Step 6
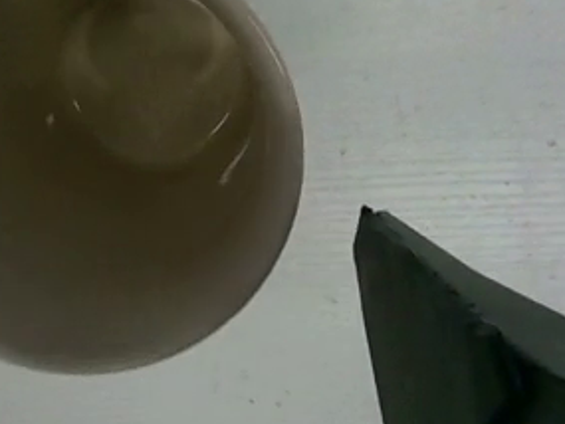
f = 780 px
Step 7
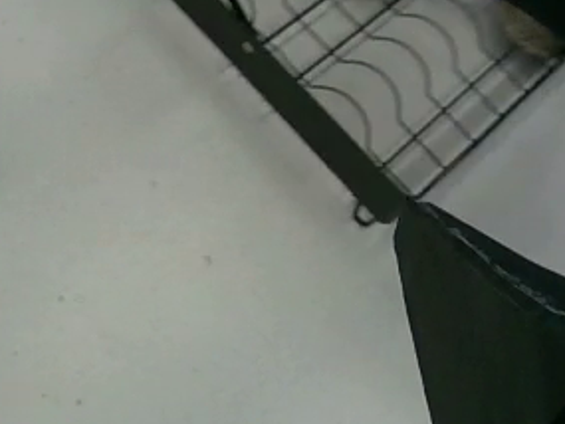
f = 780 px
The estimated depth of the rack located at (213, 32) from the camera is fifty-five centimetres.
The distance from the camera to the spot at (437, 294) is thirteen centimetres.
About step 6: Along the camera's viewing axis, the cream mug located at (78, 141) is twenty-six centimetres out.
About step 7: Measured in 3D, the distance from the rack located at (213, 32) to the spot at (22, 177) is seventeen centimetres.
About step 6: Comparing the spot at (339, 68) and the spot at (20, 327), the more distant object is the spot at (339, 68).
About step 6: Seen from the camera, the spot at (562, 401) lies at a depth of eight centimetres.
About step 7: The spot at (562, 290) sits eleven centimetres from the camera.
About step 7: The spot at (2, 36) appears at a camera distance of fifty-four centimetres.
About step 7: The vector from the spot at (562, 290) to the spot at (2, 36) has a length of fifty-two centimetres.
